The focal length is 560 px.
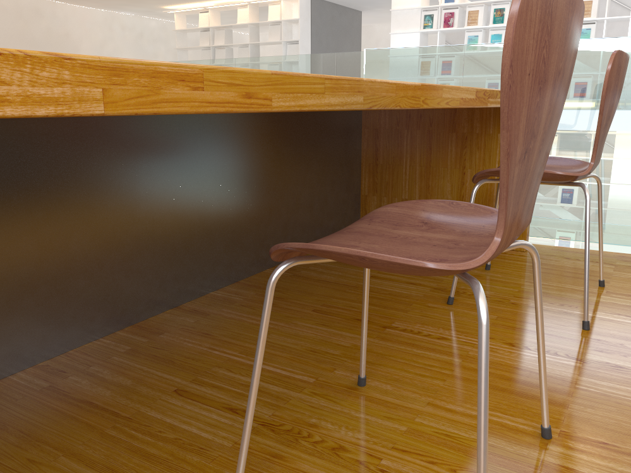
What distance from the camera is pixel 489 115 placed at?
2.16 meters

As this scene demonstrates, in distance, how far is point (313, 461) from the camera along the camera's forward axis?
913mm

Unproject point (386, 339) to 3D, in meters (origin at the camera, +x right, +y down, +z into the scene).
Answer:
(0.17, 0.25, 1.38)

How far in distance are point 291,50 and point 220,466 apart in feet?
30.6

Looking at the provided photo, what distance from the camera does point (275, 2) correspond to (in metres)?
9.54

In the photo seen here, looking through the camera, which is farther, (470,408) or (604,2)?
(604,2)

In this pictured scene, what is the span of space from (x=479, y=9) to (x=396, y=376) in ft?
25.3

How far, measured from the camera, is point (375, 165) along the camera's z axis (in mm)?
2458

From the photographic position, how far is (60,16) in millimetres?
10105

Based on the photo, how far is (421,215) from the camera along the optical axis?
959 mm

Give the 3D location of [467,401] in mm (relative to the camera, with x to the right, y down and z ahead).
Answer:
(297, 323, 1093)

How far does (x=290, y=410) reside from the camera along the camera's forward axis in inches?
41.9

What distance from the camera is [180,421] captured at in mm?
1029

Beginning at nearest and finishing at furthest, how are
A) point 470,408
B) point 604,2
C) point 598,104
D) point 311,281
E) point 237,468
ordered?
1. point 237,468
2. point 470,408
3. point 311,281
4. point 598,104
5. point 604,2

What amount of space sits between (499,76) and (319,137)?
765mm

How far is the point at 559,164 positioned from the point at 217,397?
1259mm

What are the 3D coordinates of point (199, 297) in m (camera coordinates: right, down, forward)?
(-0.35, 0.18, 1.69)

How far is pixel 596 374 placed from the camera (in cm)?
120

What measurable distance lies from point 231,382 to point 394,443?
1.25 feet

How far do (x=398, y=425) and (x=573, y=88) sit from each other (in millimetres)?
1650

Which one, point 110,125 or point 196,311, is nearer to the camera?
point 110,125

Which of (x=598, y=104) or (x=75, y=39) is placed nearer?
(x=598, y=104)

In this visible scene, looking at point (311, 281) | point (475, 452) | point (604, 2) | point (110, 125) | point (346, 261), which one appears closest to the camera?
point (346, 261)
